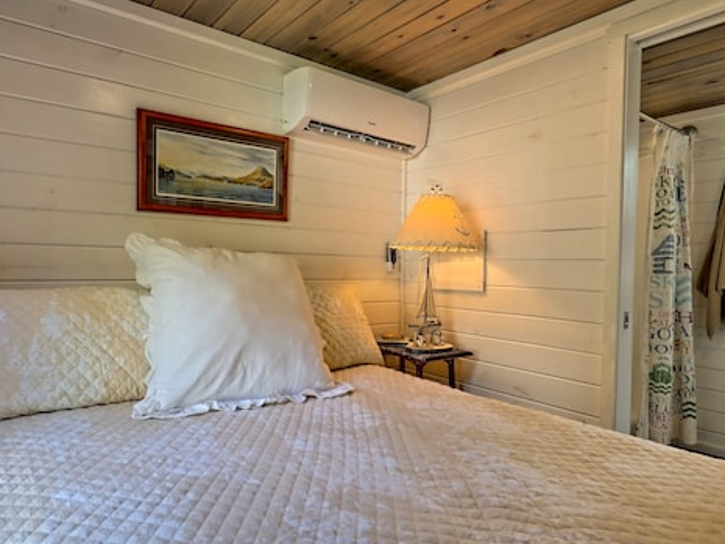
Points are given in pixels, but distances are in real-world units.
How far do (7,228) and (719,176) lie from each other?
3.66m

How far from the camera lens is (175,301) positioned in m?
1.44

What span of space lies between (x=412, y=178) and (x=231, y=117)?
1116 mm

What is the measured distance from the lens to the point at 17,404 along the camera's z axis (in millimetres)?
1227

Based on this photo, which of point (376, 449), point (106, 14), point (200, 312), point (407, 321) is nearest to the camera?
point (376, 449)

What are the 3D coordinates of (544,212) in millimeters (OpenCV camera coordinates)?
(788, -257, 2224)

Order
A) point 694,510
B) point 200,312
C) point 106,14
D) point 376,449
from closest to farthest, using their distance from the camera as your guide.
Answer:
1. point 694,510
2. point 376,449
3. point 200,312
4. point 106,14

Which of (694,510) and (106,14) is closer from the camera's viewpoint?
(694,510)

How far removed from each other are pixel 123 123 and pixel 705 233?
326 cm

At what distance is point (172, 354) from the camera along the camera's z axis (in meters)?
1.38

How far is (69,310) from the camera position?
1.41m

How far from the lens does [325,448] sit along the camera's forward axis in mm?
1138

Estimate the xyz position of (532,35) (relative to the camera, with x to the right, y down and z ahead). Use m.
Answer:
(0.72, -1.02, 2.21)

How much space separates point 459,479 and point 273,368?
696 mm

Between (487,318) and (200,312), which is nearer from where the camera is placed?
(200,312)

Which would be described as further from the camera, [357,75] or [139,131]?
[357,75]

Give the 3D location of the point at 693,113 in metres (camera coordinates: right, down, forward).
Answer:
(1.97, -0.95, 3.16)

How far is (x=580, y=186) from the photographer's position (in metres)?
2.11

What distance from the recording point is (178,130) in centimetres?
195

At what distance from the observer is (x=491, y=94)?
245cm

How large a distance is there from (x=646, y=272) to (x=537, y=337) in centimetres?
91

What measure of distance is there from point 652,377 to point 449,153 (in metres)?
1.55

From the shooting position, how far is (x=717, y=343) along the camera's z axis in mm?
3099
